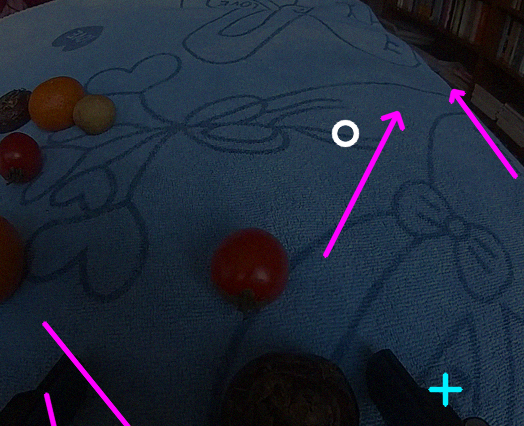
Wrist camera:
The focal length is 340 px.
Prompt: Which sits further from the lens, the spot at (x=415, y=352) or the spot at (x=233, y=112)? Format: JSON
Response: {"estimate": "spot at (x=233, y=112)"}

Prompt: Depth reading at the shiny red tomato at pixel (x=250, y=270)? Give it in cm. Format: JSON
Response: {"estimate_cm": 10.7}

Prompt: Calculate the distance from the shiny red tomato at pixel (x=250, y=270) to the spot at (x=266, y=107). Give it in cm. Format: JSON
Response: {"estimate_cm": 13.3}

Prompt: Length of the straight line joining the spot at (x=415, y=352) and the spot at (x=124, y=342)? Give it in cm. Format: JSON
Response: {"estimate_cm": 10.5}

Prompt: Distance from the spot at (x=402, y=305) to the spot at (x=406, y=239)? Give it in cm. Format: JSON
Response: {"estimate_cm": 3.4}

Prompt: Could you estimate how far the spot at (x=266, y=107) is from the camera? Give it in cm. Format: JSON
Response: {"estimate_cm": 21.0}

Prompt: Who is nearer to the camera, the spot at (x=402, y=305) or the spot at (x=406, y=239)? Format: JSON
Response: {"estimate": "spot at (x=402, y=305)"}

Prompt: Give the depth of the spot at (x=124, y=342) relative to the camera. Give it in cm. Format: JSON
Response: {"estimate_cm": 10.5}

